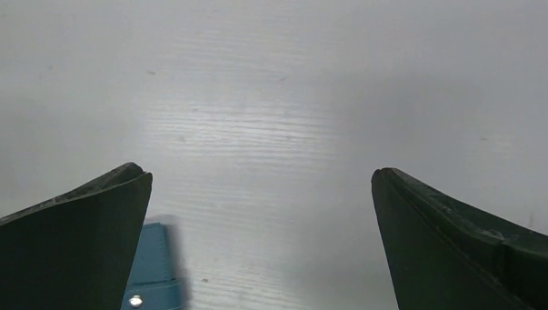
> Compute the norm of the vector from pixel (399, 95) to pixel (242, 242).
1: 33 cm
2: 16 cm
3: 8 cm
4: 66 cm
2
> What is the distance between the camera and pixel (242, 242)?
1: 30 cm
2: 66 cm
1
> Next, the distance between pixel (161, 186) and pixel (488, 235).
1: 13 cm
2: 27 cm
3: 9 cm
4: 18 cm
2
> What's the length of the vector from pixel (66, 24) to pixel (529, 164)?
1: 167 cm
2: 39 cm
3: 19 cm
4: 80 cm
2
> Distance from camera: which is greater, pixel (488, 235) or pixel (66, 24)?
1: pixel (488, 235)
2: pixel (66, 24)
2
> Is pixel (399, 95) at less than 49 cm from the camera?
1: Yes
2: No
1
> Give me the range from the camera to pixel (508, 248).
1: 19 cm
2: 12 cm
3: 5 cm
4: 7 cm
4
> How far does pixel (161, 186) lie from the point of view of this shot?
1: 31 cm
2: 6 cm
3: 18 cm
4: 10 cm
1
